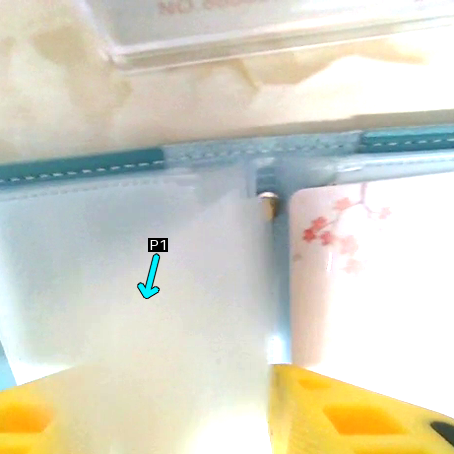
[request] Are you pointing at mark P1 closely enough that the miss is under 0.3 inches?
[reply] no
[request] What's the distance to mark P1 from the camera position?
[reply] 3.9 inches
